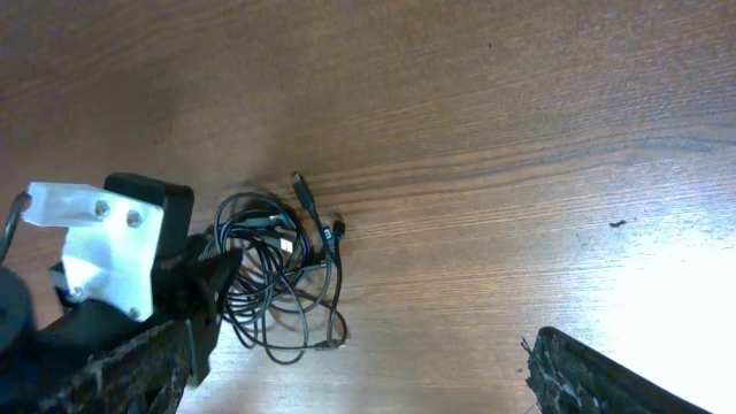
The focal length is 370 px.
Compute the norm of the vector from point (169, 217) to point (129, 278). Answer in cm. 3.9 cm
Can you estimate how far point (669, 267) is from point (450, 375) (cm)? 19.0 cm
How far do you reckon point (292, 132) is from point (281, 40) (cm)? 7.1 cm
